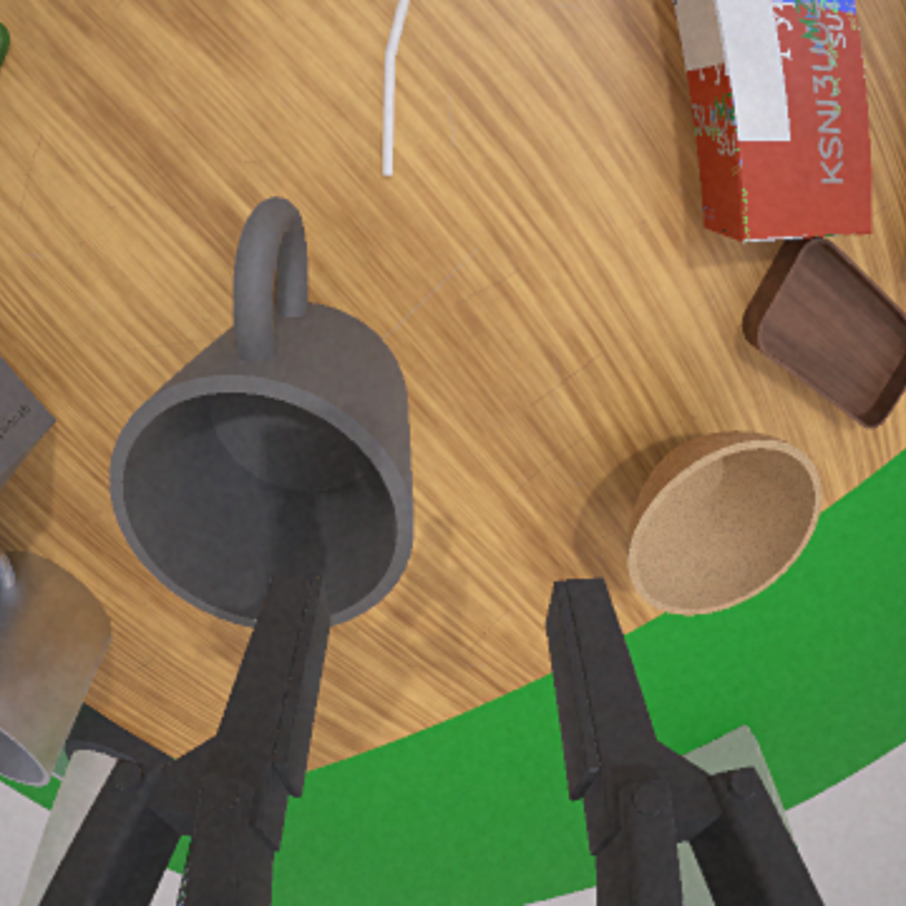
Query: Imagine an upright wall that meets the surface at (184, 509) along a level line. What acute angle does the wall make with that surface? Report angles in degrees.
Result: 3 degrees
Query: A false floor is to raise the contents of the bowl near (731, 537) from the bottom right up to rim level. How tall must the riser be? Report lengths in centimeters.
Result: 4.1 cm
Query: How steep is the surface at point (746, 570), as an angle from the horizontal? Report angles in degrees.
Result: 69 degrees
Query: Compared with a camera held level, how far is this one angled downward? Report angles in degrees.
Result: 59 degrees
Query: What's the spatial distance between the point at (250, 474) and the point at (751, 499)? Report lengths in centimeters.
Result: 20.9 cm
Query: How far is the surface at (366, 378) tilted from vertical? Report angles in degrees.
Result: 3 degrees
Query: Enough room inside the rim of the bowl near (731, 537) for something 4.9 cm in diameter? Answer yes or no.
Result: yes
